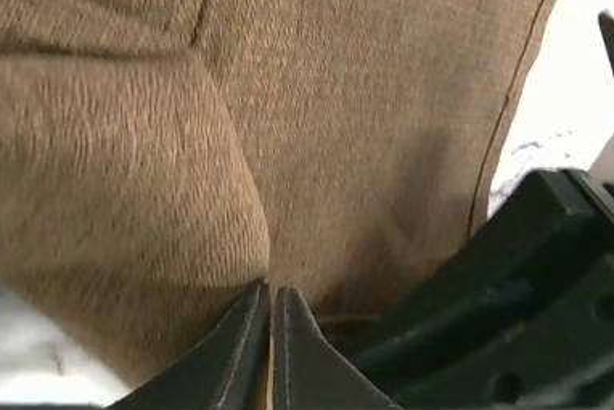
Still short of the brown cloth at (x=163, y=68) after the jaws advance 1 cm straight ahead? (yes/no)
yes
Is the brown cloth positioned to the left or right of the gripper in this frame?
left
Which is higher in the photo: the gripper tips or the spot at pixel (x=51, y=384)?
the gripper tips
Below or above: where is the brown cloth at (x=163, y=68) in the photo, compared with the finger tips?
above
